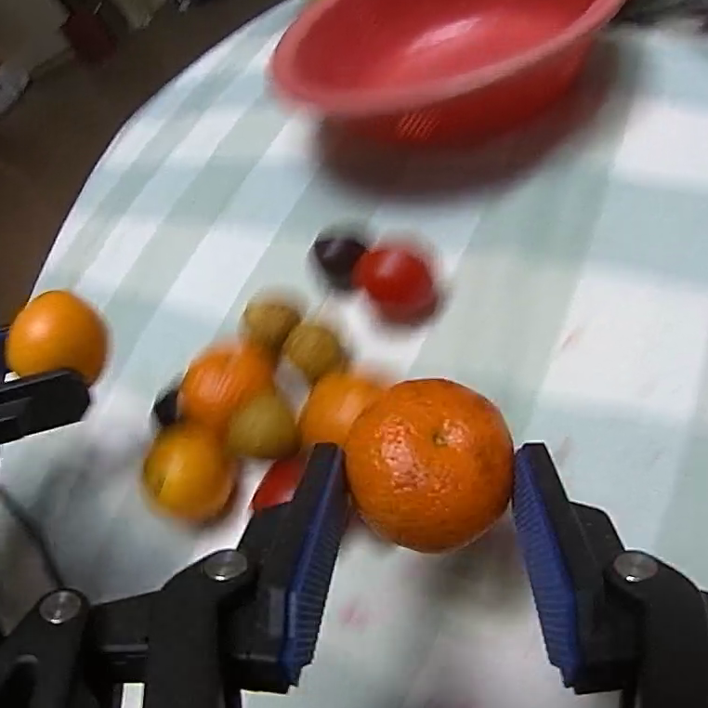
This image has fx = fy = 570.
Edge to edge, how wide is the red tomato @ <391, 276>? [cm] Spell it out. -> three centimetres
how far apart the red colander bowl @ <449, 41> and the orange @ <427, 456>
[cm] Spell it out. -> thirty centimetres
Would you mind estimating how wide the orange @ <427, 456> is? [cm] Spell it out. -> four centimetres
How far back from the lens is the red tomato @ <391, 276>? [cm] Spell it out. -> twenty-one centimetres
